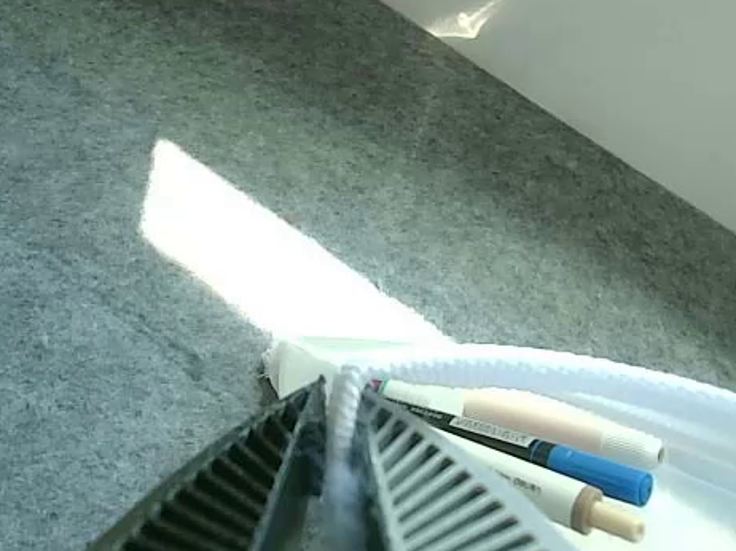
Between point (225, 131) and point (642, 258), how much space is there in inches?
10.99

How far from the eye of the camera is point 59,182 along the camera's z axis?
1.144 ft

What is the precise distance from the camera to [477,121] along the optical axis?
1.674ft

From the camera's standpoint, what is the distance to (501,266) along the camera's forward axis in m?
0.43

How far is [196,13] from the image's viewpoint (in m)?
0.47

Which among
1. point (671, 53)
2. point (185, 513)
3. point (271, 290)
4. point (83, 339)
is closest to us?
point (185, 513)

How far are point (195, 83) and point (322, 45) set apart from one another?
0.363 feet

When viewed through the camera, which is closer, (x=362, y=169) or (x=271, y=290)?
(x=271, y=290)

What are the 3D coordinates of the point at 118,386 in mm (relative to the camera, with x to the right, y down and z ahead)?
(-103, 46, 294)

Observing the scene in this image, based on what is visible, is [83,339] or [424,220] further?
[424,220]

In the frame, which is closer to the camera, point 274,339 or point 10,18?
point 274,339

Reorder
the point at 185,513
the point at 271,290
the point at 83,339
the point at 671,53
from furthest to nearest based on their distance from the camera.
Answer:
the point at 671,53
the point at 271,290
the point at 83,339
the point at 185,513

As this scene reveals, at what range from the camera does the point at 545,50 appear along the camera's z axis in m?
0.45

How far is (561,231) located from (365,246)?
0.14m

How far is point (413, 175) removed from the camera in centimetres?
44.9

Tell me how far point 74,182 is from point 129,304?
0.253 ft

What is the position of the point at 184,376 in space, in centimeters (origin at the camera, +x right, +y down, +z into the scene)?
(-7.9, 4.4, 30.7)

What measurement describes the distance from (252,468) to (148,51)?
38.0cm

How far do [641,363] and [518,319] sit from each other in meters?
0.08

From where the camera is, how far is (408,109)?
0.49 m

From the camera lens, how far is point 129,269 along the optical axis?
33.1cm

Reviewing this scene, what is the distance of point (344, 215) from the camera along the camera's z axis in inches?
15.98

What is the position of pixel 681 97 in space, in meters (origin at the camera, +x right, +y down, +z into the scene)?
(0.181, -0.103, 0.426)
